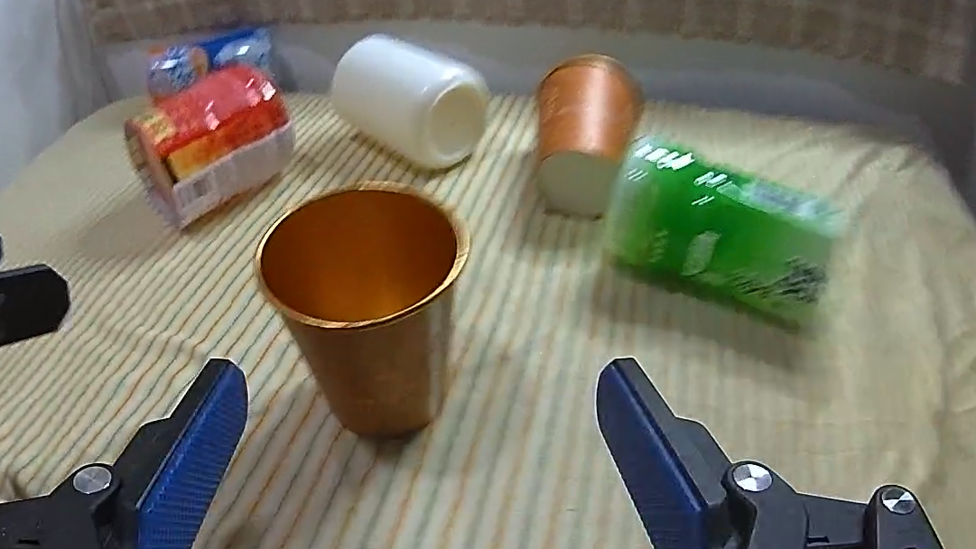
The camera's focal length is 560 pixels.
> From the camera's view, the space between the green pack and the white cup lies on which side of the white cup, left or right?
right
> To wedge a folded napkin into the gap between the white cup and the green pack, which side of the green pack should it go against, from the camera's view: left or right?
left
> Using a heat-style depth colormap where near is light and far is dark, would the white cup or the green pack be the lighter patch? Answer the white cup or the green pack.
the green pack
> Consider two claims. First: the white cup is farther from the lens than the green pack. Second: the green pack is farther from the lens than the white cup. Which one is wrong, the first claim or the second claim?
the second claim
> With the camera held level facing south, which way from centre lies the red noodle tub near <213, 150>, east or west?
east
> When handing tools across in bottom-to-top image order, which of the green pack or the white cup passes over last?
the white cup
